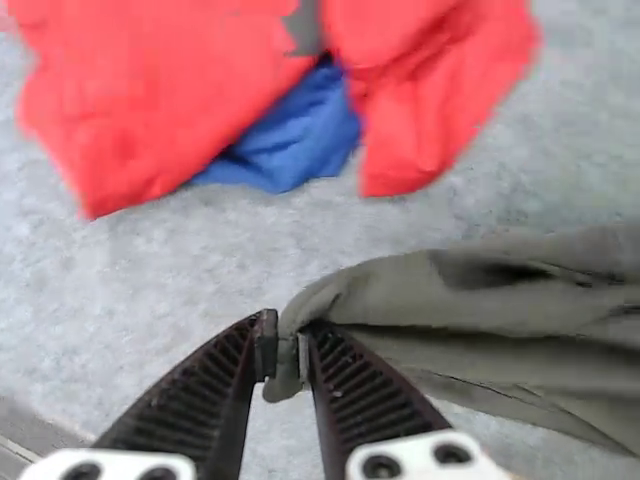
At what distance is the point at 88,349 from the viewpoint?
24.2cm

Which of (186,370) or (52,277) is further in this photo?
(52,277)

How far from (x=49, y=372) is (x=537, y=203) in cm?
26.2

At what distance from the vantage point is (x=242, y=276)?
22.4 centimetres

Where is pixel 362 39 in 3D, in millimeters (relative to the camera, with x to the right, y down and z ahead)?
(19, -70, 163)

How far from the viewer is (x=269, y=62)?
0.171m

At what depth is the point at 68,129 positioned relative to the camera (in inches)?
6.94

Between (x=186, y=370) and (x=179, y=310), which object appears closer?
(x=186, y=370)

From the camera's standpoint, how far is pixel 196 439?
81 millimetres

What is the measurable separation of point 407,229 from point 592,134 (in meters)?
0.086

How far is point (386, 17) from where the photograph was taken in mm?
160

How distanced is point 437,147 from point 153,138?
113 mm

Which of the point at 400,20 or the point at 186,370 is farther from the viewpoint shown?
the point at 400,20

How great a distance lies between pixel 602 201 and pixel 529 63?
0.068m

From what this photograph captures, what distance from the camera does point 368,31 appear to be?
162mm

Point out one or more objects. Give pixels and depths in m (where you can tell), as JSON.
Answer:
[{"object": "blue shirt", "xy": [291, 150], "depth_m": 0.196}, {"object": "red shirt", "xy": [180, 90], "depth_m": 0.169}, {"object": "olive shirt", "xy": [481, 299]}]

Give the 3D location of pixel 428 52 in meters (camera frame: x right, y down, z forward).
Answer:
(0.048, -0.074, 0.183)

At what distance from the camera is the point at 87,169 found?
0.588 ft
